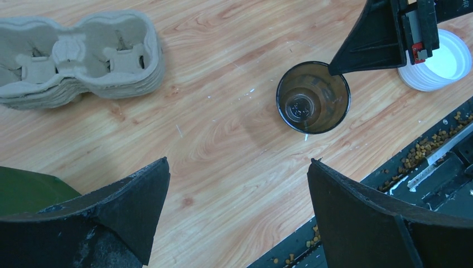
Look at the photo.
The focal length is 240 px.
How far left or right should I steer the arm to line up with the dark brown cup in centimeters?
right: 10.0
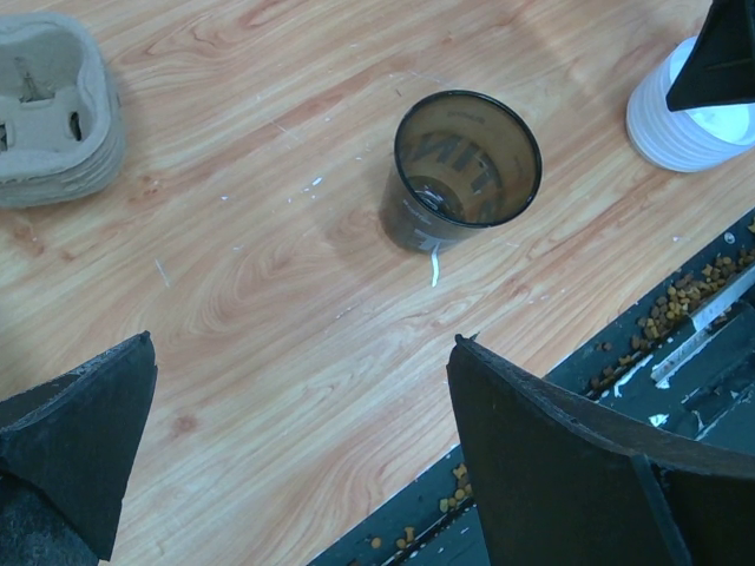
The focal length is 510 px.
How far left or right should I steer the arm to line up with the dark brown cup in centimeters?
right: 11.4
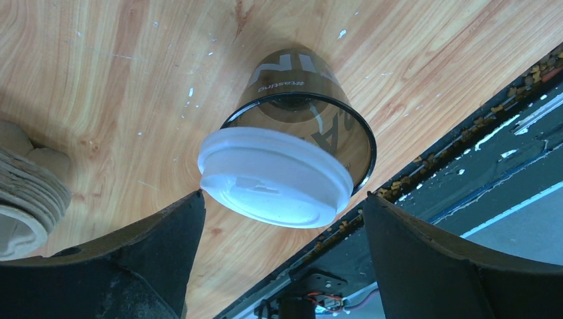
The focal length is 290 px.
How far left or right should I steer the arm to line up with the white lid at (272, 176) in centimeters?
left: 0.4
